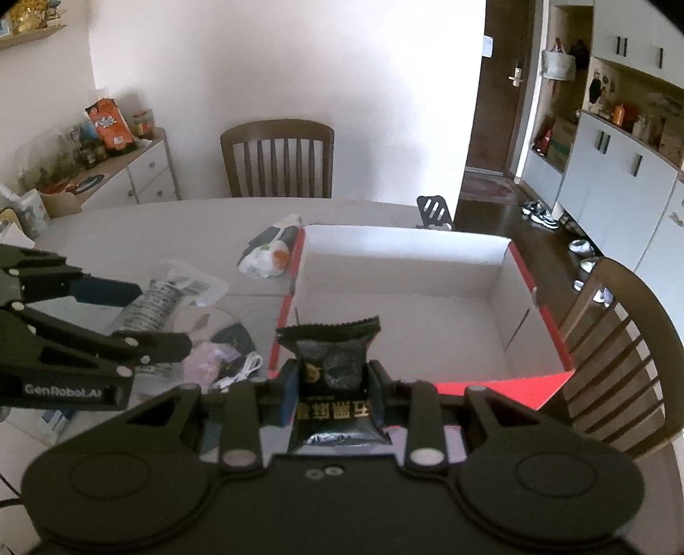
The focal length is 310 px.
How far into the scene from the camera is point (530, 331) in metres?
0.32

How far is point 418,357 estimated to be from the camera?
0.38 meters

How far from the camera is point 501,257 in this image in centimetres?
39.5

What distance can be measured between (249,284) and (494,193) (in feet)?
8.47

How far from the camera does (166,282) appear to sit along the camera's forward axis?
0.18 meters

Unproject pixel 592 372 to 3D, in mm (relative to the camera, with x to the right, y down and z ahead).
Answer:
(631, 195, 568)

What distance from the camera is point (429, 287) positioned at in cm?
44.2

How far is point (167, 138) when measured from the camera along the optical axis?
3.760ft

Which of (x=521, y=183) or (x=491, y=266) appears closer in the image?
(x=491, y=266)

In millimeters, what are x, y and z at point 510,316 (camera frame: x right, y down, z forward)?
(229, 31, 368)

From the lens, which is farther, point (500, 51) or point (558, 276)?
point (500, 51)

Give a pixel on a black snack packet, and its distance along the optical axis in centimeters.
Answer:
(333, 367), 13.0 centimeters

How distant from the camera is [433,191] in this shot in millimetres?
1308

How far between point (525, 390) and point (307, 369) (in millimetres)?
227

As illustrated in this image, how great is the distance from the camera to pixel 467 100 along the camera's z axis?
1004 millimetres

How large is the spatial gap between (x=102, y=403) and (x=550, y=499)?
0.14m

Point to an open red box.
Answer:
[427,308]

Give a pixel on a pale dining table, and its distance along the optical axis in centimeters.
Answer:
(128, 226), 61.6 centimeters

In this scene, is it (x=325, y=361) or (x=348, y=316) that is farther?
(x=348, y=316)

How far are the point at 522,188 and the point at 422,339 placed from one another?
2.88 metres
